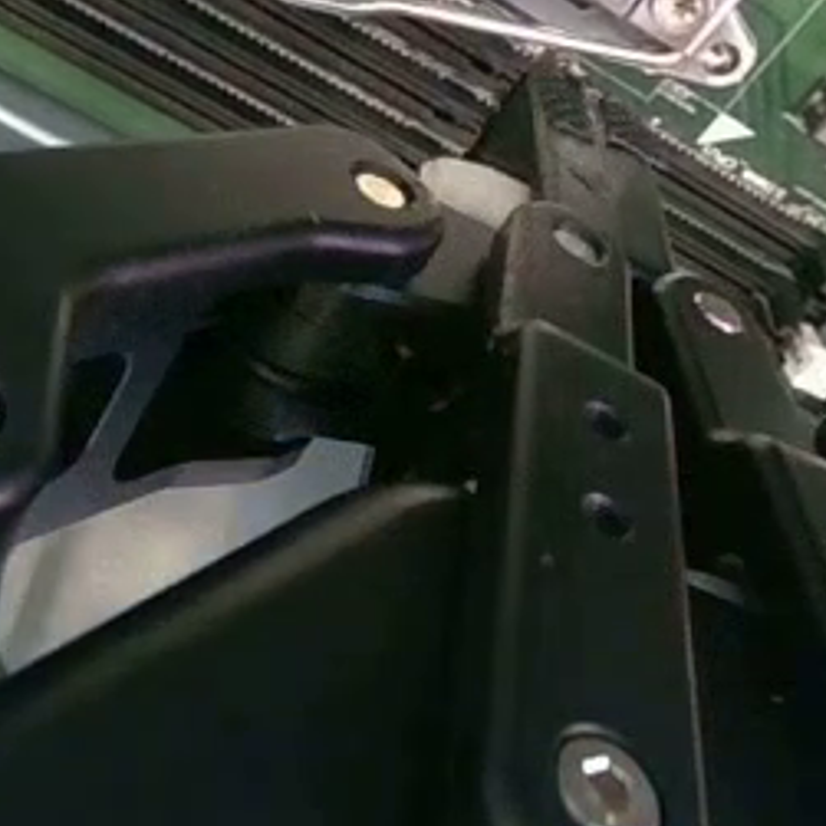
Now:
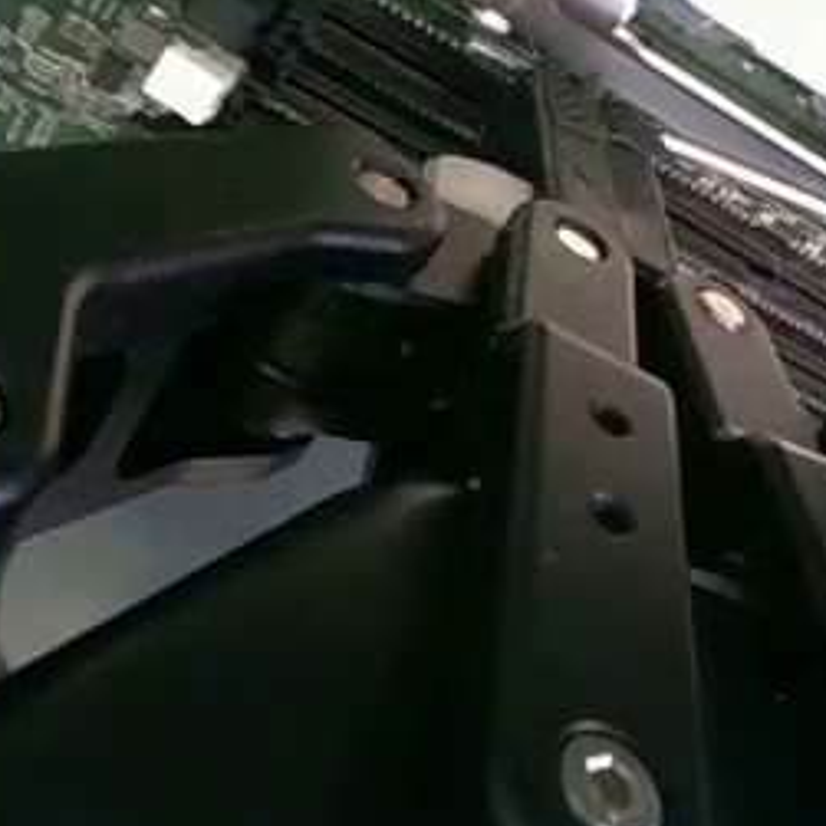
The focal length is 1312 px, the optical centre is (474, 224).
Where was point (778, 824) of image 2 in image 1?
on the gripper
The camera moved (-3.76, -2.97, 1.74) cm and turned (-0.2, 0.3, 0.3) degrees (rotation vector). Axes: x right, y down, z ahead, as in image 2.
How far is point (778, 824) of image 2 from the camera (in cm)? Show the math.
Same point in image 1: it moves with the camera, so can't triangulate
Estimated depth ≈ 7.3 cm
